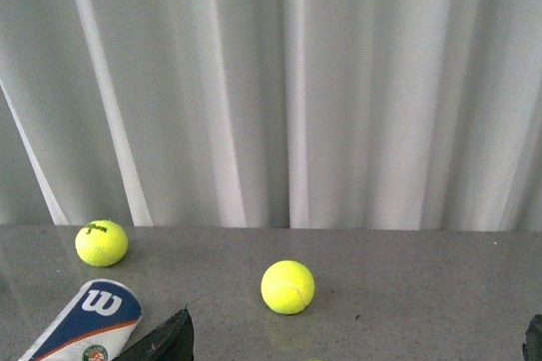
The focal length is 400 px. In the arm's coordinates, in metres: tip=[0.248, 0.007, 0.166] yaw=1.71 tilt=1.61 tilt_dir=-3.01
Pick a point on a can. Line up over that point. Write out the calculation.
Can: at (92, 329)
Spot straight below the gripper: below the picture
Error right in the picture ≈ -0.249 m
Error up in the picture ≈ 0.235 m
Picture right, in the arm's axes = (cos(yaw), sin(yaw)) = (cos(1.71), sin(1.71)) = (-0.139, 0.990)
Picture up, in the arm's axes = (-sin(yaw), cos(yaw)) = (-0.990, -0.139)
Move = error right × picture right + error up × picture up = -0.249 × (-0.139, 0.990) + 0.235 × (-0.990, -0.139) = (-0.198, -0.279) m
Target = tip + move = (0.248, 0.007) + (-0.198, -0.279) = (0.050, -0.272) m
Distance to move = √((-0.198)² + (-0.279)²) = 0.342 m
Lined up before the move (within 0.02 m)? 0.342 ≥ 0.02, so no
